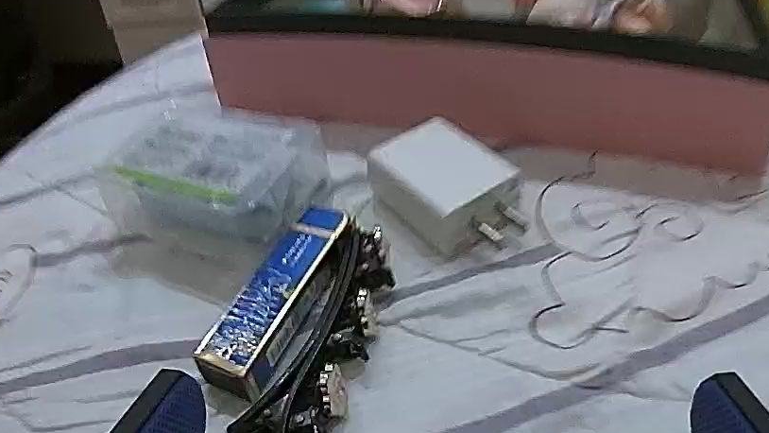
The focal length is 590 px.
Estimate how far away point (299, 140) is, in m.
0.212
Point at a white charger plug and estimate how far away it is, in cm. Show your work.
Pixel: (436, 177)
Endpoints: (391, 138), (503, 231)
Span in the image = √((503 - 391)² + (231 - 138)²) = 146 px
Physical span ≈ 5.7 cm
Distance = focal length × physical span / span in the image = 590 × 5.7 / 146 = 23.0 cm
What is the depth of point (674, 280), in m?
0.188
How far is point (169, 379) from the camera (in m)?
0.099
